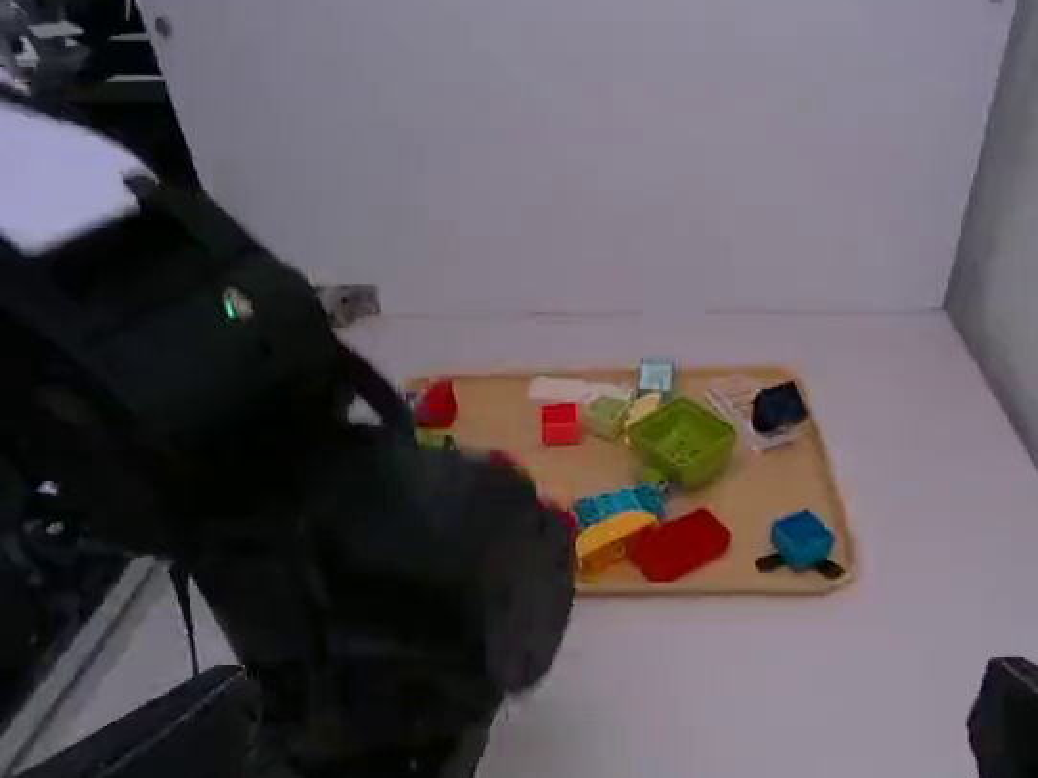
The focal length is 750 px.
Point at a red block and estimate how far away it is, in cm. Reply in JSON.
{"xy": [696, 539], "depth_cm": 53.0}
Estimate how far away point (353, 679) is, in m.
0.251
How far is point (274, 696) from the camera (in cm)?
25.4
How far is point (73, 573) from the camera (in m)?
0.478
